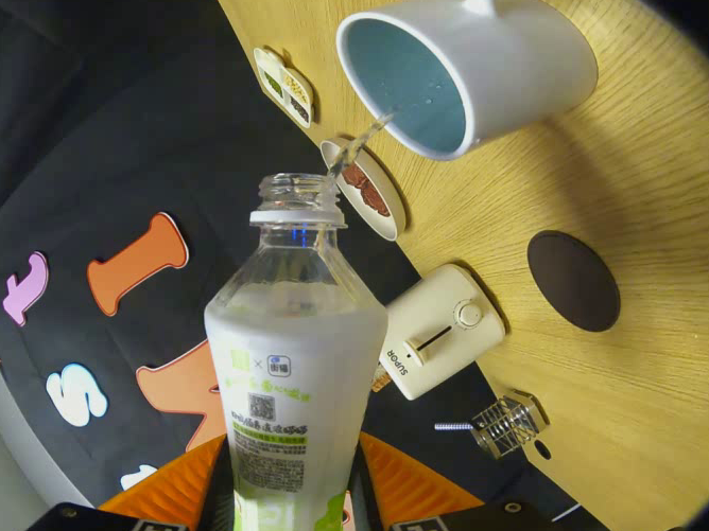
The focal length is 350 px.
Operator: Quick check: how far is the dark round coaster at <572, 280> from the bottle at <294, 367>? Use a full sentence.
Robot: A straight line from the dark round coaster at <572, 280> to the bottle at <294, 367> would be 24.7 cm long.
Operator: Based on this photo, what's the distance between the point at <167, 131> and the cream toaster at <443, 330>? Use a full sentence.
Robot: Between the point at <167, 131> and the cream toaster at <443, 330>, the distance is 85.5 cm.
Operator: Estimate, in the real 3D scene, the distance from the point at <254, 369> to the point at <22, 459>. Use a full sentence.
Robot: Between the point at <254, 369> and the point at <22, 459>, the distance is 185.1 cm.
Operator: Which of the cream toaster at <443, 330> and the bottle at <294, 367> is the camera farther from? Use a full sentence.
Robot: Ranking the cream toaster at <443, 330> and the bottle at <294, 367> by depth, the farther comes out as the cream toaster.
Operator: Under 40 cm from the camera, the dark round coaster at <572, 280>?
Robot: yes
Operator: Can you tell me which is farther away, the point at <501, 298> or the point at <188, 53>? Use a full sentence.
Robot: As for the point at <501, 298> and the point at <188, 53>, the farther away is the point at <188, 53>.
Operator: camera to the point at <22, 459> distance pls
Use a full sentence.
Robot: Relative to the camera, the point at <22, 459> sits at a depth of 75.7 cm.
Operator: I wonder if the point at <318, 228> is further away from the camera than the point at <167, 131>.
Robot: no
